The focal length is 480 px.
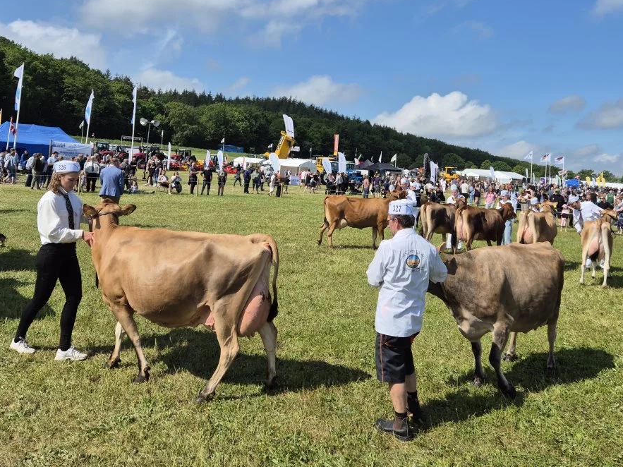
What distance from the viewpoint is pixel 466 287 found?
191 inches

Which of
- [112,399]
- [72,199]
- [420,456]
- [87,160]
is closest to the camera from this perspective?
[420,456]

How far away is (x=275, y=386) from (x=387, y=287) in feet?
6.10

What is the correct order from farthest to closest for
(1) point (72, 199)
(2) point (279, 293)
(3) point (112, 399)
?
(2) point (279, 293)
(1) point (72, 199)
(3) point (112, 399)

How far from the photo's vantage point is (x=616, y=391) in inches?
204

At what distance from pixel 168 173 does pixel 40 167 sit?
18.6 metres

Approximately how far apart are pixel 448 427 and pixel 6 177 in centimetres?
2963

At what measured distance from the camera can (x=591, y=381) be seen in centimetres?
543

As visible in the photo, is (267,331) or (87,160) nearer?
(267,331)

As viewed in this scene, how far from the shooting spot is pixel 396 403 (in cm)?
411

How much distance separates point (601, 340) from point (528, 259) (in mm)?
2676

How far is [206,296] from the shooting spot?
477cm

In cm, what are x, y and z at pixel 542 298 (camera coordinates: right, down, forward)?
(258, 73, 523)

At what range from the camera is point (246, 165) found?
168 feet

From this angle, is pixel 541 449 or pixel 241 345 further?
pixel 241 345

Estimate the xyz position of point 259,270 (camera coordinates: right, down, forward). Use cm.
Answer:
(-51, 37, 480)

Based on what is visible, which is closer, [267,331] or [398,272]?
[398,272]

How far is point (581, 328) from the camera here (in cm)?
744

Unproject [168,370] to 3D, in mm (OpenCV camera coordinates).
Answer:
(-1614, 1552, 5490)

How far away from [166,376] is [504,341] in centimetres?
360

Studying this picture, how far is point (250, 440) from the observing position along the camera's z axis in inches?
164

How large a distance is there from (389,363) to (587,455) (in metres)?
1.89

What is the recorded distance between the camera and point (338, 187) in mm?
38869
